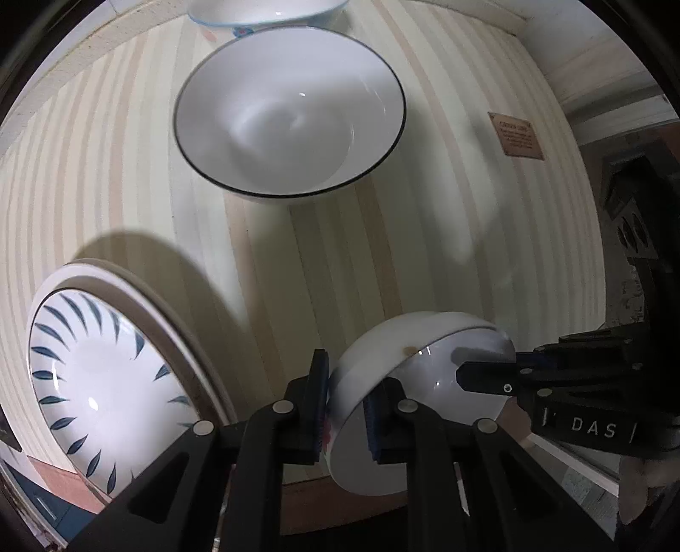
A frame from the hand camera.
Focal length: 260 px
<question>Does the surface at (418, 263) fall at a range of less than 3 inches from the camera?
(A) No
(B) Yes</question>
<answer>(A)</answer>
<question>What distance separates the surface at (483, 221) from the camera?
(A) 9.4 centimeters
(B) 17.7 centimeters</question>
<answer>(B)</answer>
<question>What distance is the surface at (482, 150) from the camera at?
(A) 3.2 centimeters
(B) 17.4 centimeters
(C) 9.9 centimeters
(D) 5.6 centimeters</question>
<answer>(B)</answer>
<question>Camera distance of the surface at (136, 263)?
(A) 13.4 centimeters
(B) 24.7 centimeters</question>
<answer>(A)</answer>
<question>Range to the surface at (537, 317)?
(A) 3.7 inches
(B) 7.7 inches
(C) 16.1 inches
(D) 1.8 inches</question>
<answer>(B)</answer>
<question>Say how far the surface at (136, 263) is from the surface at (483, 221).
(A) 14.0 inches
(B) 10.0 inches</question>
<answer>(B)</answer>
